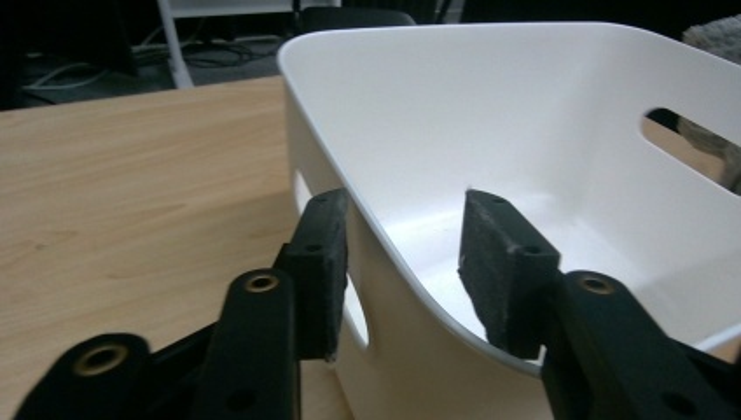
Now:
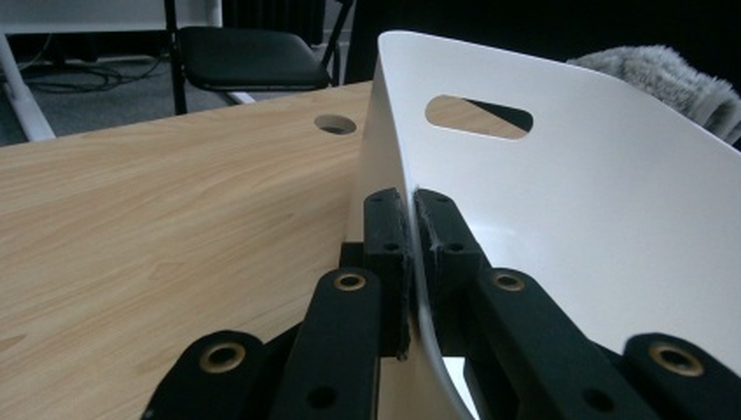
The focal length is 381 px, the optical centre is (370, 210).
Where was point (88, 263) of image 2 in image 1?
[223, 168]
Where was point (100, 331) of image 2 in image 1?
[228, 209]
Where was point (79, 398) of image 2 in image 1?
[214, 244]
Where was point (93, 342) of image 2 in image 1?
[224, 215]
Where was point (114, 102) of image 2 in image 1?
[245, 76]
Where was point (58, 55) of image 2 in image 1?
[207, 35]
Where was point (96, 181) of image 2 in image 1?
[232, 116]
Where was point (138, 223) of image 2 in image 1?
[258, 146]
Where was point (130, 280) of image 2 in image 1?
[249, 182]
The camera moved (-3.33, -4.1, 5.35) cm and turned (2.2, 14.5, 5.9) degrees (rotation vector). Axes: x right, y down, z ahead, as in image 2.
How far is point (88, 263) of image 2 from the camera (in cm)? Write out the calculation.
Same point in image 1: (223, 168)
Lens distortion: small
With the camera's turn undone = (223, 168) rotated by (-2.2, -14.5, -5.9) degrees = (95, 201)
Parallax in y = 201 − 263 = -62 px
Pixels from centre = 201 − 210 = -9 px
Depth = (focal length × move down − pixels from centre × move ahead) / parallax = (381 × (-4.1) − (-9) × 5.35) / (-62) = (-1562.1 − (-48.15)) / (-62) = -1513.95 / (-62) = 24.4 cm
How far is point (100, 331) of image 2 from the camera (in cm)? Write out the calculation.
Same point in image 1: (228, 209)
Lens distortion: small
With the camera's turn undone = (228, 209) rotated by (-2.2, -14.5, -5.9) degrees = (105, 247)
Parallax in y = 247 − 331 = -84 px
Pixels from centre = 247 − 210 = 37 px
Depth = (focal length × move down − pixels from centre × move ahead) / parallax = (381 × (-4.1) − 37 × 5.35) / (-84) = (-1562.1 − 197.95) / (-84) = -1760.05 / (-84) = 21.0 cm
